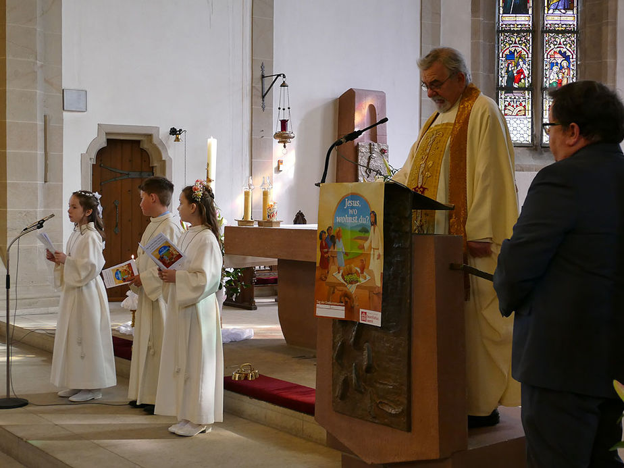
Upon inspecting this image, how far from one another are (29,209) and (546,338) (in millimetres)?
7925

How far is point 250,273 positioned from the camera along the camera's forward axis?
9.58 metres

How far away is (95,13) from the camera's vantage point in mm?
9359

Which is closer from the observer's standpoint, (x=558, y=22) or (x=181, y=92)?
(x=181, y=92)

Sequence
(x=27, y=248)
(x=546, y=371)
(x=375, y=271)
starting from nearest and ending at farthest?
(x=546, y=371) < (x=375, y=271) < (x=27, y=248)

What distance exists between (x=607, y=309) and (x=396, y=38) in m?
10.1

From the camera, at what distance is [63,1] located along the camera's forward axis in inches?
362

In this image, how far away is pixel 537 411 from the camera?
2.24 meters

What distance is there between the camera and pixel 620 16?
11961 mm

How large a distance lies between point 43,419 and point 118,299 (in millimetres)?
5126

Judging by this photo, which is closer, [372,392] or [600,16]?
[372,392]

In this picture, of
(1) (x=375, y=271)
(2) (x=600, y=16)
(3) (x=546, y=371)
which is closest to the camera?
(3) (x=546, y=371)

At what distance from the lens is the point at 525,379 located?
7.41 ft

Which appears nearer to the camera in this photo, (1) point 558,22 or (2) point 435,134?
(2) point 435,134

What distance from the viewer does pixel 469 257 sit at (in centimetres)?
341

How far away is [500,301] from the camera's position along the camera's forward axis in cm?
233

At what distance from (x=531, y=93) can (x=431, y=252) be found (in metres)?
10.5

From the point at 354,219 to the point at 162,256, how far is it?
1701mm

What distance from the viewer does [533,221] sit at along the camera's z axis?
2.20 meters

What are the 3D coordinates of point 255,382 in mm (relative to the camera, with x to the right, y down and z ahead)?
(-379, 998, 5102)

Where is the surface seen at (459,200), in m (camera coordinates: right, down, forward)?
(0.68, -0.15, 3.50)

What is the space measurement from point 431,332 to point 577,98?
1041mm

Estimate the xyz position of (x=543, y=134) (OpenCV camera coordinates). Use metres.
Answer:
(3.79, -1.63, 12.44)
